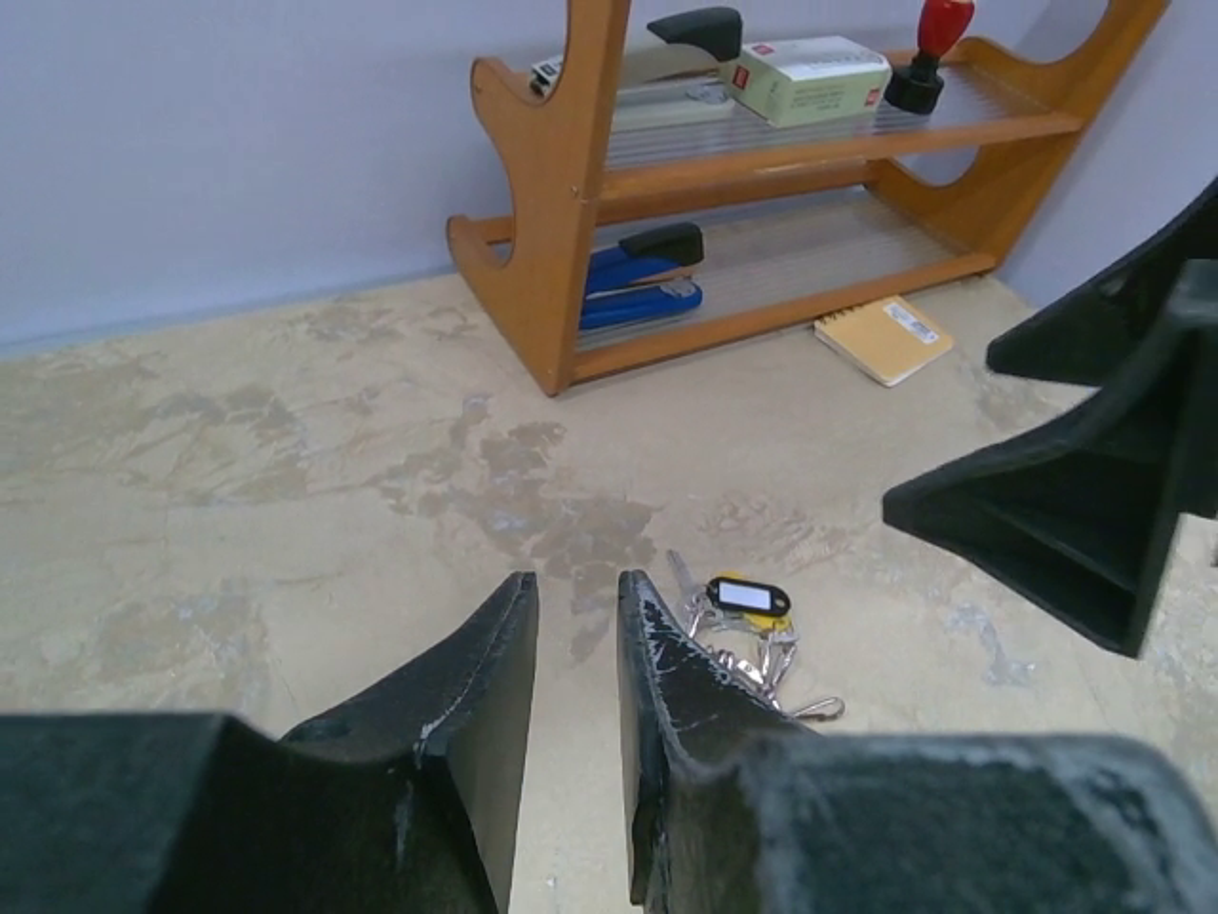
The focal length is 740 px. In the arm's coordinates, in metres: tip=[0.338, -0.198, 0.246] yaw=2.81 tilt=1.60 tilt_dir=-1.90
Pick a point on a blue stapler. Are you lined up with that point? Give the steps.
Blue stapler: at (619, 296)
Going straight down, the gripper lands at: (514, 897)
Offset right in the picture ≈ 0.044 m
Offset up in the picture ≈ 0.400 m
Picture right, in the arm's axes = (cos(yaw), sin(yaw)) = (cos(2.81), sin(2.81)) = (-0.946, 0.326)
Picture up, in the arm's axes = (-sin(yaw), cos(yaw)) = (-0.326, -0.946)
Move = offset right × picture right + offset up × picture up = 0.044 × (-0.946, 0.326) + 0.400 × (-0.326, -0.946) = (-0.172, -0.364) m
Target = tip + move = (0.338, -0.198) + (-0.172, -0.364) = (0.166, -0.562) m
Distance to move = √((-0.172)² + (-0.364)²) = 0.403 m
Lined up (within 0.02 m)? 0.403 ≥ 0.02, so no
